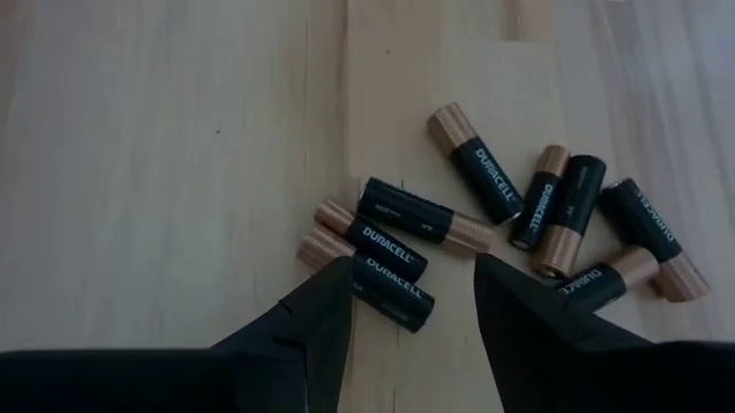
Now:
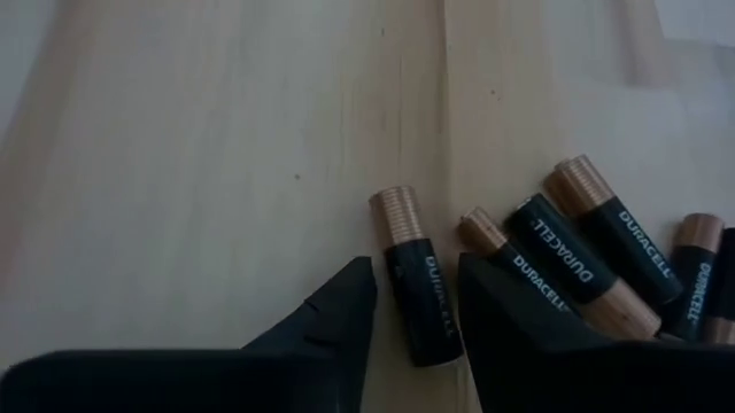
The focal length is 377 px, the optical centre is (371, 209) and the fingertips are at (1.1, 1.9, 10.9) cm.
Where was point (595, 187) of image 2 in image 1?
[461, 129]
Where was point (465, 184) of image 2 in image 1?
[360, 137]
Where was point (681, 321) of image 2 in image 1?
[526, 229]
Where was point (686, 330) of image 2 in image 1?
[529, 236]
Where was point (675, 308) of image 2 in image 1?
[524, 219]
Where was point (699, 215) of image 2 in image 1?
[553, 146]
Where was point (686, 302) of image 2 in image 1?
[531, 214]
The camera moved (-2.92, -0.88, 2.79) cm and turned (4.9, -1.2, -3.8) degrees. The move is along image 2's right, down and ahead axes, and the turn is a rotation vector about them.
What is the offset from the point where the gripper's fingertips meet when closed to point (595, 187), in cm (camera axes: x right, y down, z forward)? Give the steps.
In image 1: (461, 129)
Lens distortion: small
With the camera's turn undone = (461, 129) rotated by (-4.9, 1.2, 3.8) degrees = (472, 168)
Disparity in x = 472 - 595 = -123 px
Pixels from centre = 472 - 371 = 101 px
Depth = (focal length × move right - pixels from centre × move ahead) / disparity = (377 × (-2.92) - 101 × 2.79) / (-123) = (-1100.84 - 281.79) / (-123) = -1382.63 / (-123) = 11.2 cm
Right of the camera = (x - centre x) × depth / focal length = (595 - 371) × 11.2 / 377 = 6.7 cm
Down from the camera = (y - centre y) × depth / focal length = (187 - 209) × 11.2 / 377 = -0.7 cm
From the fingertips = (right, down, depth) - fingertips = (6.7, -0.7, 11.2) - (1.1, 1.9, 10.9) = (5.6, -2.6, 0.3) cm
Between the fingers? no
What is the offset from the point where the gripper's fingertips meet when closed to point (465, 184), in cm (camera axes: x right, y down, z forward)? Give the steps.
In image 1: (360, 137)
Lens distortion: small
With the camera's turn undone = (360, 137) rotated by (-4.9, 1.2, 3.8) degrees = (372, 170)
Disparity in x = 372 - 465 = -93 px
Pixels from centre = 372 - 371 = 1 px
Depth = (focal length × move right - pixels from centre × move ahead) / disparity = (377 × (-2.92) - 1 × 2.79) / (-93) = (-1100.84 - 2.79) / (-93) = -1103.63 / (-93) = 11.9 cm
Right of the camera = (x - centre x) × depth / focal length = (465 - 371) × 11.9 / 377 = 3.0 cm
Down from the camera = (y - centre y) × depth / focal length = (184 - 209) × 11.9 / 377 = -0.8 cm
From the fingertips = (right, down, depth) - fingertips = (3.0, -0.8, 11.9) - (1.1, 1.9, 10.9) = (1.9, -2.7, 1.0) cm
Between the fingers? no
